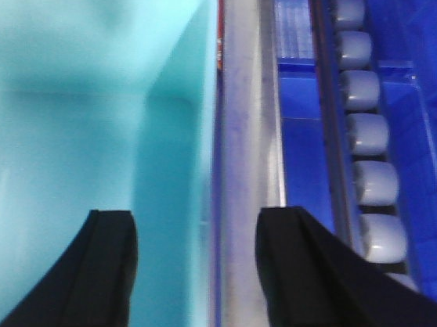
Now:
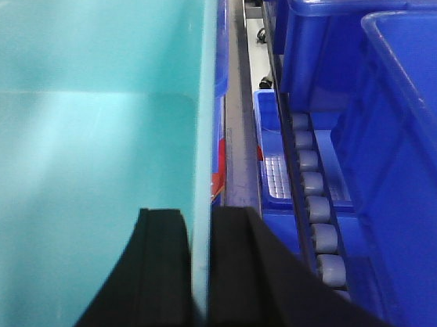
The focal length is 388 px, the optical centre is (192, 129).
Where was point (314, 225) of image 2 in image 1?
[355, 116]
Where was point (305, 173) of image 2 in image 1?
[345, 32]
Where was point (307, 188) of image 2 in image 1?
[346, 56]
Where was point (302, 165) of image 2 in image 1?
[340, 19]
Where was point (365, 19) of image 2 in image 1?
out of view
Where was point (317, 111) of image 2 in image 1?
out of view
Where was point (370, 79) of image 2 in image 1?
out of view
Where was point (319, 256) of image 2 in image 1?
[360, 164]
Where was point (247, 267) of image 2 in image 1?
on the gripper
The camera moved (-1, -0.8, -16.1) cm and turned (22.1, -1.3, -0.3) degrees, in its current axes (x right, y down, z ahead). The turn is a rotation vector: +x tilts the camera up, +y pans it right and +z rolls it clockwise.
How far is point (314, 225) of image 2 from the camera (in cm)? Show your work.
Match in image 1: (355, 116)
Lens distortion: small
With the camera's turn undone = (355, 116) rotated by (-22.1, 1.3, 0.3) degrees = (376, 273)
Shift in x = 376 - 314 = 62 px
Pixels from centre = 376 - 192 = 184 px
Depth = (focal length * move right - pixels from centre * move ahead) / shift = (388 * (-1) - 184 * (-16.1)) / 62 = (-388 - (-2962.4)) / 62 = 2574.4 / 62 = 41.5 cm
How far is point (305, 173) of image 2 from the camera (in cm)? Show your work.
Match in image 1: (345, 32)
Lens distortion: small
With the camera's turn undone = (345, 32) rotated by (-22.1, 1.3, 0.3) degrees = (352, 185)
Shift in x = 352 - 305 = 47 px
Pixels from centre = 352 - 192 = 160 px
Depth = (focal length * move right - pixels from centre * move ahead) / shift = (388 * (-1) - 160 * (-16.1)) / 47 = (-388 - (-2576)) / 47 = 2188 / 47 = 46.6 cm
